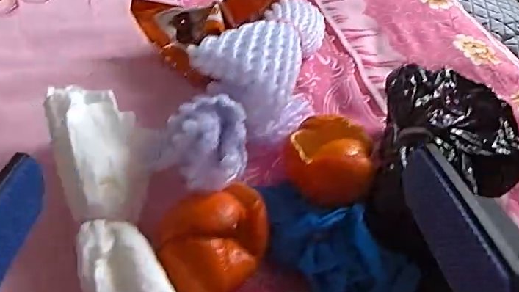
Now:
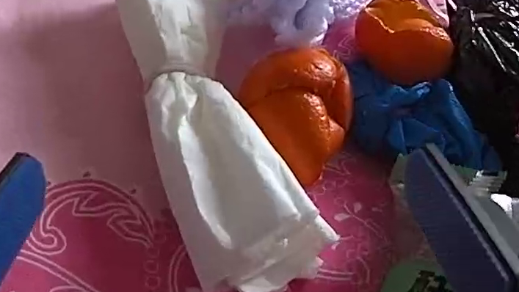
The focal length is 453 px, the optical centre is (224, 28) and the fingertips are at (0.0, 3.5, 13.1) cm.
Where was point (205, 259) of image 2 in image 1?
out of view
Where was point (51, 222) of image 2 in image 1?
out of view
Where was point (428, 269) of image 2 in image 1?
out of view
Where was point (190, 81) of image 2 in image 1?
[109, 226]
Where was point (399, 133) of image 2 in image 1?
[310, 259]
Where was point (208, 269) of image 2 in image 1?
out of view
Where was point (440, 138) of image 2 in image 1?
[345, 267]
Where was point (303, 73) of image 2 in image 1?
[202, 221]
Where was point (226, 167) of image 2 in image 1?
out of view
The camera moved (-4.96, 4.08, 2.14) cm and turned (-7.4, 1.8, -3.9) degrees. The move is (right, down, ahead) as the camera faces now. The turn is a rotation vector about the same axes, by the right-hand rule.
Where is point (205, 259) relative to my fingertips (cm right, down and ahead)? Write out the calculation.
Same point in image 1: out of view, so can't triangulate
Depth by eye ≈ 12.9 cm
Right of the camera ≈ -0.6 cm
Down from the camera ≈ 7.3 cm
From the fingertips = (right, down, depth) − fingertips = (-0.6, 7.3, 12.9) − (0.0, 3.5, 13.1) = (-0.6, 3.8, -0.2) cm
Between the fingers? no
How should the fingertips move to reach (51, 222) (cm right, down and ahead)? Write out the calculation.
Same point in image 1: out of view, so can't triangulate
Depth by eye ≈ 14.3 cm
Right of the camera ≈ -6.2 cm
Down from the camera ≈ 7.0 cm
From the fingertips = (right, down, depth) − fingertips = (-6.2, 7.0, 14.3) − (0.0, 3.5, 13.1) = (-6.2, 3.5, 1.2) cm
Between the fingers? no
